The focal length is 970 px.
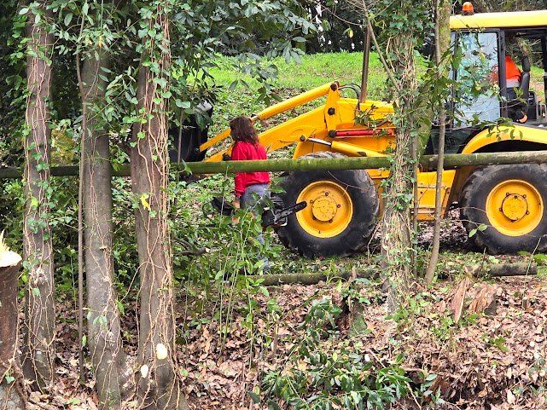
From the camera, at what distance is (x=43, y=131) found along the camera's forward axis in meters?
6.63

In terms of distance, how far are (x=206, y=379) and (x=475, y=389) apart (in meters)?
1.89

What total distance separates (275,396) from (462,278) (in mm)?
1855

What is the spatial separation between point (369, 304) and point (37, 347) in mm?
2521

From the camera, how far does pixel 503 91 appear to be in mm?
10026

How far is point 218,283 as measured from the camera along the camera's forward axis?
23.6 feet

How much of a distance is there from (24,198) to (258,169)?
72.6 inches

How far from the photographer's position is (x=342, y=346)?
22.5 ft

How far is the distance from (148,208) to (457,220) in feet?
18.2

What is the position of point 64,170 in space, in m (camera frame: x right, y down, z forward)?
(-1.51, -0.25, 6.92)

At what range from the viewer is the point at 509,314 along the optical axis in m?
7.22

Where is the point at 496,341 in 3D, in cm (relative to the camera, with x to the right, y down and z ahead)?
(157, 97, 689)

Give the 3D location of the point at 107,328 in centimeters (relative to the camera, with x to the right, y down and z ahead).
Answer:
(-115, 85, 659)

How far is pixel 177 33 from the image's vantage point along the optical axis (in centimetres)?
706

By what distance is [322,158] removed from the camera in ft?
25.4

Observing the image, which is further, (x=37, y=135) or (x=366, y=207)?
(x=366, y=207)

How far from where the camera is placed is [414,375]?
677 cm

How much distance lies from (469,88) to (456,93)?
0.44 feet

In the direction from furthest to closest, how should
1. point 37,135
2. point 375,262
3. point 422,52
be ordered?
point 422,52 → point 375,262 → point 37,135

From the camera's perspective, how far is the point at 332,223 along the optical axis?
9.88 meters

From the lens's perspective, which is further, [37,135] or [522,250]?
[522,250]

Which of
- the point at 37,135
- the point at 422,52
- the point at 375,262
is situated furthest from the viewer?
the point at 422,52

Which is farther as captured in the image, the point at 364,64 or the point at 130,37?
the point at 364,64
